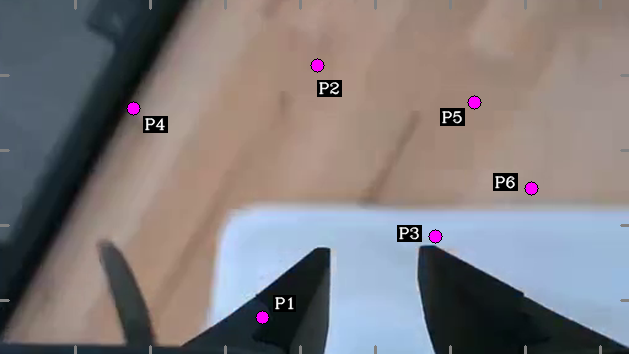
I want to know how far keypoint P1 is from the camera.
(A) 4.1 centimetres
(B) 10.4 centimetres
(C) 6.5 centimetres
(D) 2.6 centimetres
(C) 6.5 centimetres
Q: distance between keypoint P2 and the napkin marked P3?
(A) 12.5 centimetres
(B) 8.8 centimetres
(A) 12.5 centimetres
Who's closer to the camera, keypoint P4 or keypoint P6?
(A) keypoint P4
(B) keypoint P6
(B) keypoint P6
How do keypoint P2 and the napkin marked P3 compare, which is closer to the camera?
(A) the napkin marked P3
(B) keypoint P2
(A) the napkin marked P3
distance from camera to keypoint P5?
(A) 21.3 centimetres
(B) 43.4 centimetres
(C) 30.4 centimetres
(A) 21.3 centimetres
